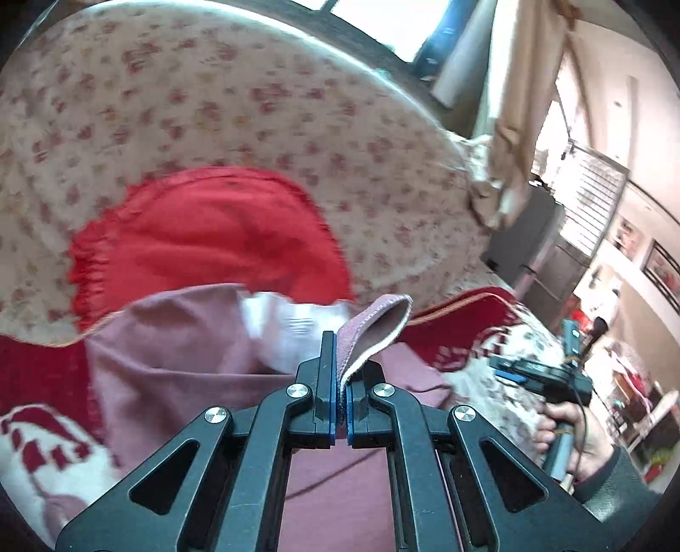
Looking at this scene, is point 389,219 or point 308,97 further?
point 389,219

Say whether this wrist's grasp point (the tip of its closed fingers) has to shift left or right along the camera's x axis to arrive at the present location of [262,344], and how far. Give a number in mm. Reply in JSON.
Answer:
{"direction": "left", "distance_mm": 69}

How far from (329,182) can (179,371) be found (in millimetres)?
409

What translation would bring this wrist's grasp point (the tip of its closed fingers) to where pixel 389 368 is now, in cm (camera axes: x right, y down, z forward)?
(7.7, 10.0, 23.7)

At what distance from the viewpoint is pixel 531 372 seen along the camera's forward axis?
269 mm

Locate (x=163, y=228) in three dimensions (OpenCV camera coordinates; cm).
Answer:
(-18.3, -5.2, 23.0)

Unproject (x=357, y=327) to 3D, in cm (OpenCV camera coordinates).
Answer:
(0.8, 2.0, 10.6)

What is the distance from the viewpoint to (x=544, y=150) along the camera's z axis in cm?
154.3

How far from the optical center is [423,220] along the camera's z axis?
67.4 centimetres

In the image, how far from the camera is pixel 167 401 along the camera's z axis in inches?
6.37

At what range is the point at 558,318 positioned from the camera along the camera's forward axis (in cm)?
176.7

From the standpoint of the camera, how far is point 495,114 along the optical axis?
0.63 meters

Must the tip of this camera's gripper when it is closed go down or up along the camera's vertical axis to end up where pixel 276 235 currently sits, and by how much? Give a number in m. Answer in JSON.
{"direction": "up", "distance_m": 0.084}

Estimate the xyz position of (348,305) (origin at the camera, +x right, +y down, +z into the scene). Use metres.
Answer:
(0.016, 0.039, 0.368)

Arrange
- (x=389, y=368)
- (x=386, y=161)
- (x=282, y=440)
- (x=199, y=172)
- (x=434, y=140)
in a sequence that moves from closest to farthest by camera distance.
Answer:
(x=282, y=440) → (x=199, y=172) → (x=389, y=368) → (x=386, y=161) → (x=434, y=140)

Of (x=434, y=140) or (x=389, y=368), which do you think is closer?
(x=389, y=368)

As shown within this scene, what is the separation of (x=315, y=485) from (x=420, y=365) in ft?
0.88

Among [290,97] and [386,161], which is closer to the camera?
[290,97]

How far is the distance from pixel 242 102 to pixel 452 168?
0.57 metres

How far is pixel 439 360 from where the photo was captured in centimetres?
47.7

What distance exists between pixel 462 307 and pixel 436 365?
20.2cm

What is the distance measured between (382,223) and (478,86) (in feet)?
3.25

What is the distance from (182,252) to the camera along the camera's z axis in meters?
0.23

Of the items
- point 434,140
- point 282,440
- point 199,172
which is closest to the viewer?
point 282,440

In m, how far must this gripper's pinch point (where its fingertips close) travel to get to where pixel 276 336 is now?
0.14

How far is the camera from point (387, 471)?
215 millimetres

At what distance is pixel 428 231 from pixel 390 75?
0.60 m
